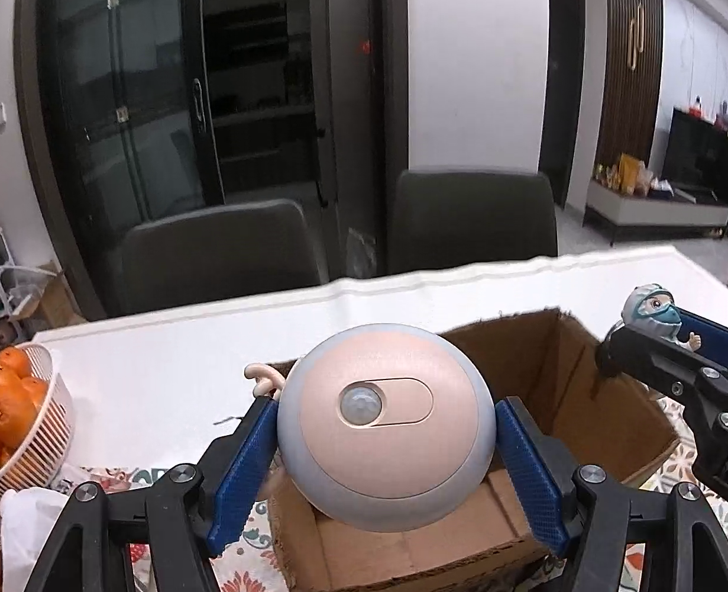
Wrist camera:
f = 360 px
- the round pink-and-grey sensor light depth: 9 centimeters.
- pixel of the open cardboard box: (408, 553)
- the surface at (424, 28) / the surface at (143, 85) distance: 104 centimeters.
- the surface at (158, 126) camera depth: 112 centimeters.
